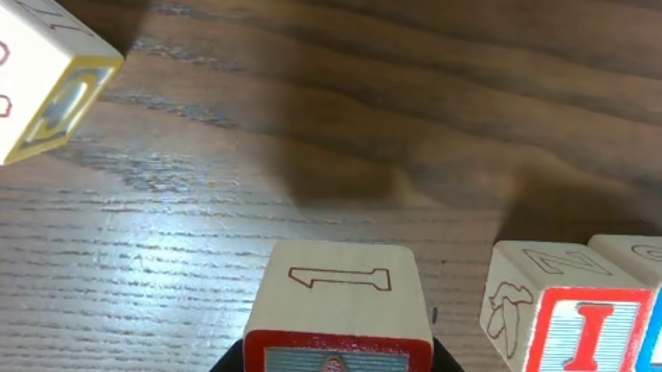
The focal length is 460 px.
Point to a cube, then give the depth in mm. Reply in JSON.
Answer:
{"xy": [337, 369], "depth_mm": 71}

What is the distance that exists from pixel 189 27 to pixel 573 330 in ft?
0.404

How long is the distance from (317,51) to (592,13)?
0.075 meters

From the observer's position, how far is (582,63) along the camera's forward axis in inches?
4.96

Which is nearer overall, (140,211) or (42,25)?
(42,25)

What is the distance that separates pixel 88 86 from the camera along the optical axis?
0.107m

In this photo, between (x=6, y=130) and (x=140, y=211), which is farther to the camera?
(x=140, y=211)

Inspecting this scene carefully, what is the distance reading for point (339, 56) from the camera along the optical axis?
0.121 meters

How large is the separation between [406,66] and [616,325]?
3.36 inches

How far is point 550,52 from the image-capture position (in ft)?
0.409

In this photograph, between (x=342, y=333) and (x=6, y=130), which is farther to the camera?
(x=6, y=130)

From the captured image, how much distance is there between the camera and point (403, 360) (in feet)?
0.231

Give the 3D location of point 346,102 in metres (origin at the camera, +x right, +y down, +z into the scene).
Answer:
(0.004, -0.022, 0.124)

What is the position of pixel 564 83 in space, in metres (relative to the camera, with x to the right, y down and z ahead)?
(0.065, -0.029, 0.127)

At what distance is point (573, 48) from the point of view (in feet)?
0.409

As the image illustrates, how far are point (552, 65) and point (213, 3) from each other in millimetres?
92

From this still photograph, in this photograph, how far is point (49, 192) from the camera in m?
0.125

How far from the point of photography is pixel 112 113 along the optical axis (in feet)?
0.396
